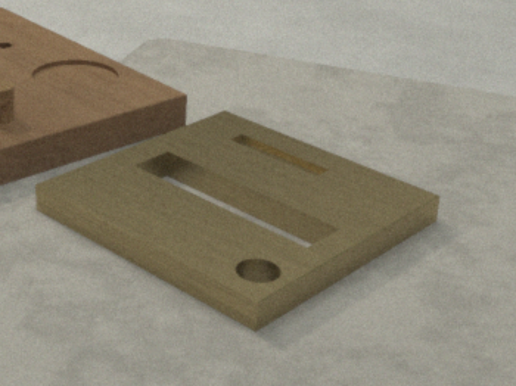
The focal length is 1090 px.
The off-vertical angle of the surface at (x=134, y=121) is 0 deg.
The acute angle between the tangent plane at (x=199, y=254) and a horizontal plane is 0 deg.
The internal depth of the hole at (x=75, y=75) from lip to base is 3 millimeters.
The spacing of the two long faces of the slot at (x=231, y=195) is 24 millimeters.
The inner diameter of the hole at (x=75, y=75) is 50 millimeters.
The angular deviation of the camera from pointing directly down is 63 deg.
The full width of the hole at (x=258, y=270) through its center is 19 millimeters.
